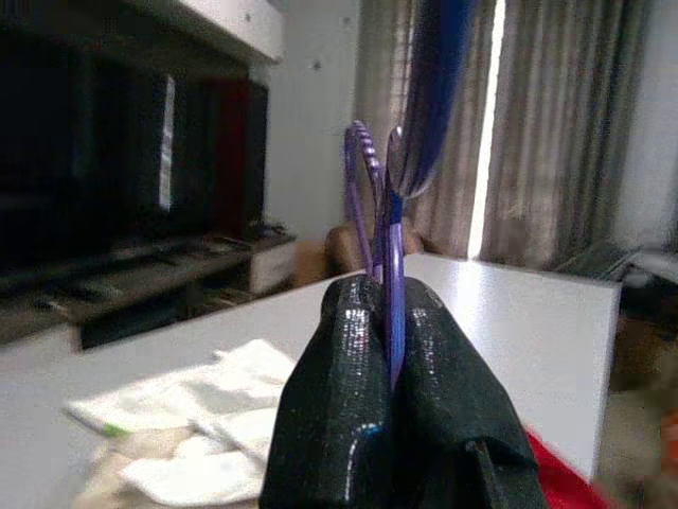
Question: Depth estimate for the surface at <147, 379>, please. Give it in centimetres.
Answer: approximately 54.7 centimetres

Question: How far is the surface at <86, 492> from where the picture was taken, in centimetres?
Answer: approximately 29.9 centimetres

Question: How much distance separates the camera from the surface at <247, 481>, in centimetres?
Answer: approximately 29.0 centimetres

Question: How much farther than the surface at <63, 426> is the surface at <511, 288> from the camera, in centimetres?
Answer: approximately 47.9 centimetres

Question: Along the viewing direction, how far away is the surface at <461, 338>, in centimetres?
Answer: approximately 6.9 centimetres

Question: How far is the surface at <72, 327> from where the picture was taken, in centimetres?
Answer: approximately 104.2 centimetres

